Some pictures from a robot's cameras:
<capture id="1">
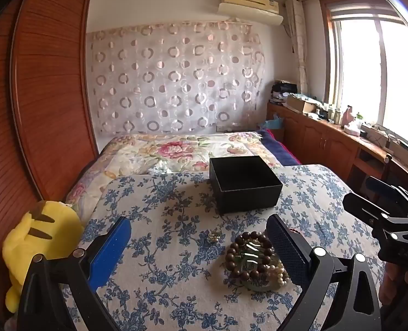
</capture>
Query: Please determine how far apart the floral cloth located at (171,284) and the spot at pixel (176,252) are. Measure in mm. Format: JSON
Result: {"result_mm": 59}
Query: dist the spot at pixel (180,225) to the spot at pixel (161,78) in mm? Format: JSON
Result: {"result_mm": 2000}
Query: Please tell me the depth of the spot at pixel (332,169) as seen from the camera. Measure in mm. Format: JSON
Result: {"result_mm": 1215}
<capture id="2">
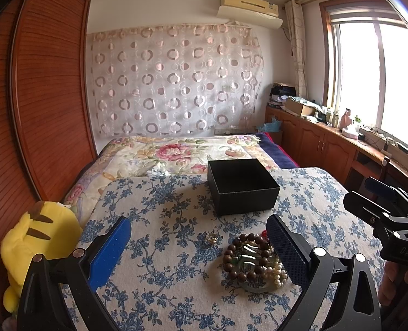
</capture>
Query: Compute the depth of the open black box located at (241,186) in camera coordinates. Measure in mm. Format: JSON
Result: {"result_mm": 398}
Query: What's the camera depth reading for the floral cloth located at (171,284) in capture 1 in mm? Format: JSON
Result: {"result_mm": 191}
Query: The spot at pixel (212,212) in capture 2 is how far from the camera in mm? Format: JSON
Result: {"result_mm": 329}
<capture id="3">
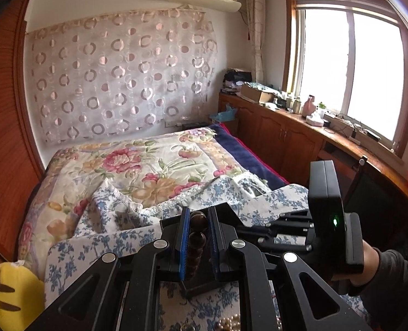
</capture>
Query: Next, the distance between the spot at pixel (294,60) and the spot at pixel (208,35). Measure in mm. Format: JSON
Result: {"result_mm": 1085}
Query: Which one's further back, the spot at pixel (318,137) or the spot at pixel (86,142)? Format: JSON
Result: {"result": "spot at pixel (86,142)"}
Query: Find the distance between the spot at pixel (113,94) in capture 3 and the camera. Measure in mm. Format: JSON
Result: {"result_mm": 1567}
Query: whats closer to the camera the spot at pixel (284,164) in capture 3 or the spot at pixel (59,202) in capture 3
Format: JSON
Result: {"result": "spot at pixel (59,202) in capture 3"}
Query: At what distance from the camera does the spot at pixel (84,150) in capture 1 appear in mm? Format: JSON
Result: {"result_mm": 1007}
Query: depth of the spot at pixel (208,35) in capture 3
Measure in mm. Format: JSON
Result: {"result_mm": 1639}
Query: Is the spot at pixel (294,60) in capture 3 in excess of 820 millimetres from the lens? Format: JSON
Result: {"result": true}
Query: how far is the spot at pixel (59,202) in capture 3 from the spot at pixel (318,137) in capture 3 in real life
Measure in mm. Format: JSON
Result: {"result_mm": 1735}
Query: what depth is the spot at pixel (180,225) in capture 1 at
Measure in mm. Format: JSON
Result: {"result_mm": 292}
